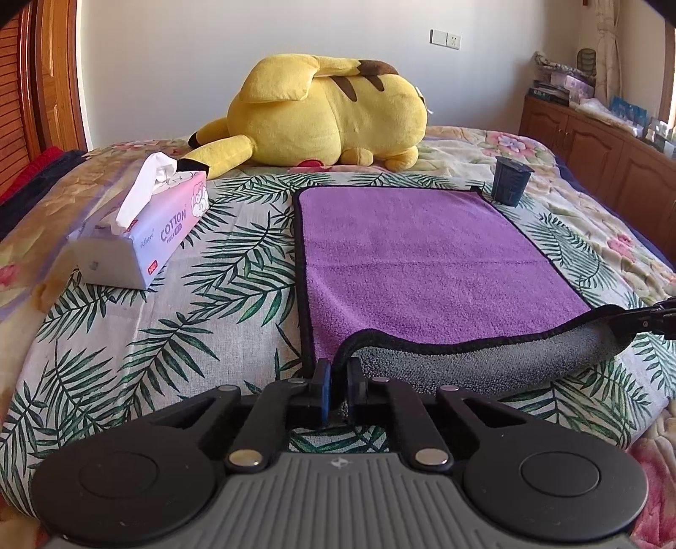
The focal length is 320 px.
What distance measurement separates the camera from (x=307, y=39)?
110.5 centimetres

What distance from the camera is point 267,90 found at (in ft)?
1.361

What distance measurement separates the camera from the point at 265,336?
0.674ft

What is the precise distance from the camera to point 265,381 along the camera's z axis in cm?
18.1

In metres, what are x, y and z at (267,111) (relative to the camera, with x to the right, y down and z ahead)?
(-0.122, -0.300, 0.448)

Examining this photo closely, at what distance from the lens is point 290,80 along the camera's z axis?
1.401 ft

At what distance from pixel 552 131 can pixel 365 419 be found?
71.96 inches

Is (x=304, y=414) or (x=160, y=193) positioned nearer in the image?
(x=304, y=414)

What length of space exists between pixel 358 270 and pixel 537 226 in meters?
0.308

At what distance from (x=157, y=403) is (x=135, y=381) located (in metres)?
0.030

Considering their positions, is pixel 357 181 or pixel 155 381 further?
pixel 357 181

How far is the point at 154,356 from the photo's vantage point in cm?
18.1

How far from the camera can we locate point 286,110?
455 mm

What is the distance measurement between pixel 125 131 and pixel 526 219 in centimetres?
177.3

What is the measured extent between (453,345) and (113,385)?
0.230 metres

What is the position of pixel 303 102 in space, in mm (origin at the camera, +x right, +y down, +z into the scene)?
(-64, -323, 463)

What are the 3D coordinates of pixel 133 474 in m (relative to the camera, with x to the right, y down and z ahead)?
(-0.043, 0.037, 0.046)

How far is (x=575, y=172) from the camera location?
44.86 inches

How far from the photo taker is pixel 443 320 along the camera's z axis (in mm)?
225

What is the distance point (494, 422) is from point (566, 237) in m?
0.437

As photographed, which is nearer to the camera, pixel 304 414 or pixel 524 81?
pixel 304 414

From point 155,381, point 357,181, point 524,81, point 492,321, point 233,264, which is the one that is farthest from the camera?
point 524,81

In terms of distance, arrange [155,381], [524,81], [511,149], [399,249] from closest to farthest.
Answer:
[155,381], [399,249], [511,149], [524,81]
